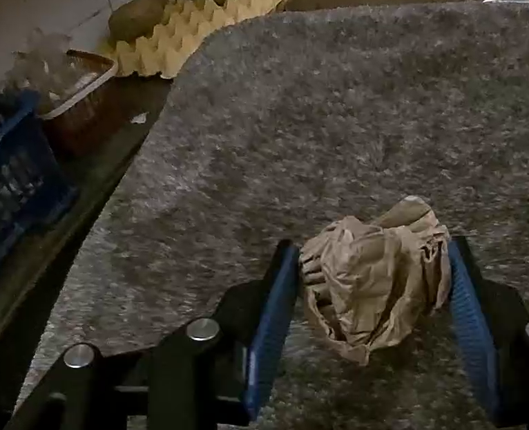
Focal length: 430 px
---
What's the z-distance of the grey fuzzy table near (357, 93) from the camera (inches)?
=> 11.4 inches.
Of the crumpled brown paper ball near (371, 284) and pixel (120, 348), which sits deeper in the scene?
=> Pixel (120, 348).
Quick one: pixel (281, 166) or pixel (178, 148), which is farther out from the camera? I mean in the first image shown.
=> Pixel (178, 148).
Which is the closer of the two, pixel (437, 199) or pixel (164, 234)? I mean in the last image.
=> Pixel (437, 199).
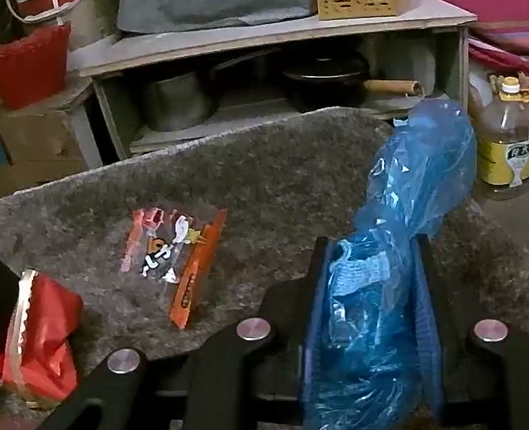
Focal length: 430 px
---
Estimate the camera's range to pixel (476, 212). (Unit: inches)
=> 12.1 inches.
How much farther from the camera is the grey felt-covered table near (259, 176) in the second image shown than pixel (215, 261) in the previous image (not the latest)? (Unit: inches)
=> 7.5 inches.
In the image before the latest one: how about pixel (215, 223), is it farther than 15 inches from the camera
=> No.
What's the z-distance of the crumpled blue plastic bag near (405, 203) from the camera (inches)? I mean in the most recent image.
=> 4.9 inches.
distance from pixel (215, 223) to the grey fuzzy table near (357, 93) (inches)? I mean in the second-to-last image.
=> 5.5 inches.
